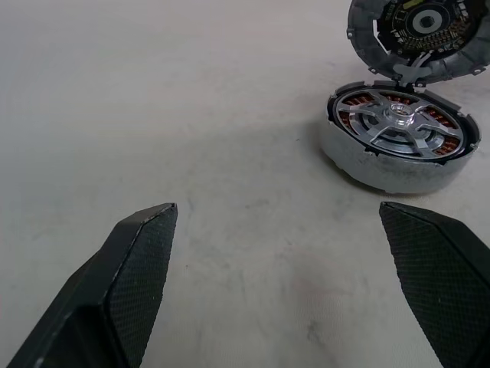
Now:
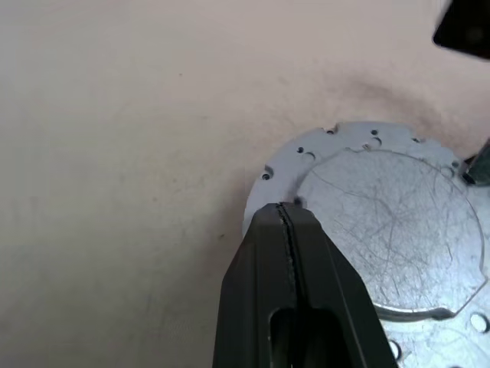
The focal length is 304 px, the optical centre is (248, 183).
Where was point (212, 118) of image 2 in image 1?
[284, 76]
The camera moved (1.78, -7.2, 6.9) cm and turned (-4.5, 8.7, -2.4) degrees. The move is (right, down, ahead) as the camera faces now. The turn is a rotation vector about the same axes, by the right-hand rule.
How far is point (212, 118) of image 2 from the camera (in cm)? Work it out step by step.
Same point in image 1: (284, 76)
Lens distortion: small
Without the rotation = (284, 76) rotated by (4.5, -8.7, 2.4) degrees = (243, 50)
Disparity in y = 50 - 118 = -68 px
Pixels from centre = 50 - 183 = -133 px
Depth = (focal length * move down - pixels from centre * move ahead) / disparity = (304 * (-7.2) - (-133) * 6.9) / (-68) = (-2188.8 - (-917.7)) / (-68) = -1271.1 / (-68) = 18.7 cm
